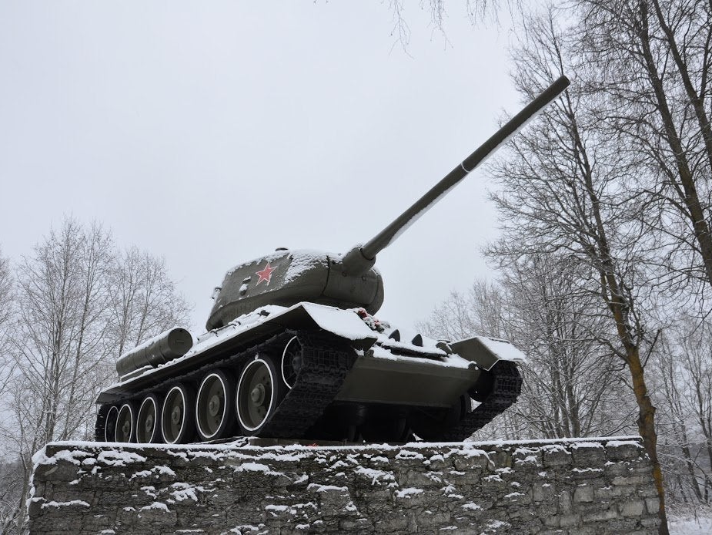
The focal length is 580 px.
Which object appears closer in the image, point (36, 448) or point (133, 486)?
point (133, 486)

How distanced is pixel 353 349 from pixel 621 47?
6435 mm

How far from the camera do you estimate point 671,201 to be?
27.2 feet

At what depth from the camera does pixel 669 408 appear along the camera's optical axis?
2166 centimetres

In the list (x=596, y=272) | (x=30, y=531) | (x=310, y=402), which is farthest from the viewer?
(x=596, y=272)

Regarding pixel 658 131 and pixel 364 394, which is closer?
pixel 364 394

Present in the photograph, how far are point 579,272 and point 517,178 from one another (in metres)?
2.53

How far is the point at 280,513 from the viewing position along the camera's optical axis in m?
4.06

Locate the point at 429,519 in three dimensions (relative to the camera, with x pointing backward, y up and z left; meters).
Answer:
(-4.64, -2.00, -0.58)

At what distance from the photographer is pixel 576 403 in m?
12.6

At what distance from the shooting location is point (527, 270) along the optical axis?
1151cm

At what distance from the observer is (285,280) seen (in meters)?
7.63

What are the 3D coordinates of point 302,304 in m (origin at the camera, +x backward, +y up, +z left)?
(-5.96, -0.38, 0.54)

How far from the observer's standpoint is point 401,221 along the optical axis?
7390 mm

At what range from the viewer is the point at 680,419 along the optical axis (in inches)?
719

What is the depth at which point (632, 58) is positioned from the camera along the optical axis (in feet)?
30.1

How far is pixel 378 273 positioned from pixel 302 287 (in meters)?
1.47

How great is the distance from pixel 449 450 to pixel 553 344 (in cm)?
840

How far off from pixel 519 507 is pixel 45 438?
1256cm

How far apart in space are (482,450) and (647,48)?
283 inches

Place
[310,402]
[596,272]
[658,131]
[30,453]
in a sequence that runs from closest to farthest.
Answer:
[310,402] < [658,131] < [596,272] < [30,453]

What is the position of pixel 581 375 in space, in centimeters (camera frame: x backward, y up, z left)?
(-1251, -229, -480)

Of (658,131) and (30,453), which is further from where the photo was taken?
(30,453)
